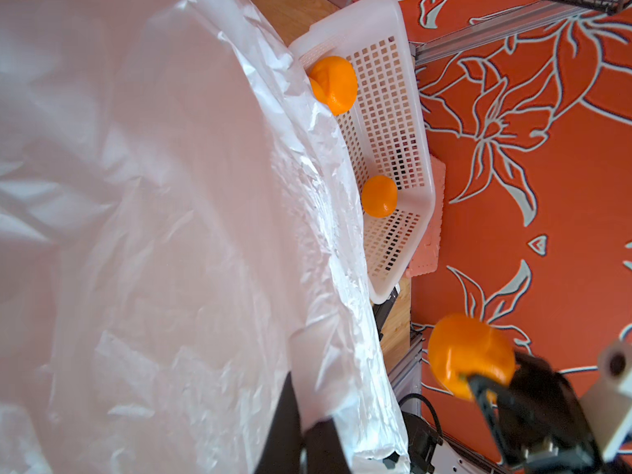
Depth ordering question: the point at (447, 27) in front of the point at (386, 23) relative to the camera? no
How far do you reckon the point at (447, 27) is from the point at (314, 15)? Close to 15.0 in.
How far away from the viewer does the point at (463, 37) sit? Maybe 25.2 in.
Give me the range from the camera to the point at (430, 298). It's 32.1 in away.
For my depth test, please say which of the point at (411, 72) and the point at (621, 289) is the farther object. The farther one is the point at (621, 289).
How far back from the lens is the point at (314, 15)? It's roughly 16.2 in from the lens.
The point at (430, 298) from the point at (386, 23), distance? Just about 25.9 in.
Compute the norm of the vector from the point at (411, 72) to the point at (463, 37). Around 13.2 in, point to point.
